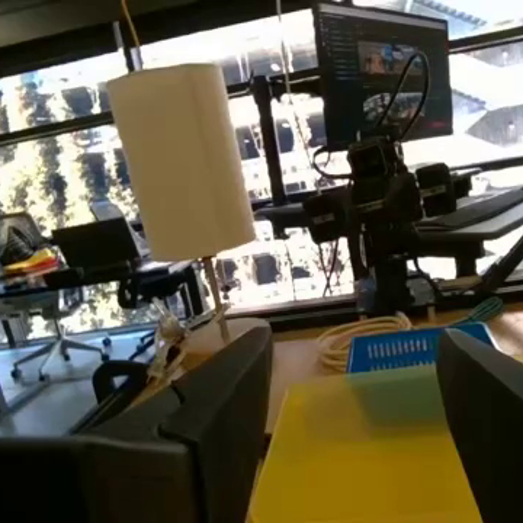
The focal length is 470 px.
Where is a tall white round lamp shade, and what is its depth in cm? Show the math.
Position in the image: (177, 135)
Opposite edges: (136, 200), (242, 178)
Size in the image = sqrt((242 - 136)**2 + (200 - 178)**2) = 108 px
Real size ~ 14.4 cm
Depth = focal length * real size / size in the image = 470 * 14.4 / 108 = 62.7 cm
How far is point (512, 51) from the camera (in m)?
2.71
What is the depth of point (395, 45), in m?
1.34
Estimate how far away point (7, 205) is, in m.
3.48
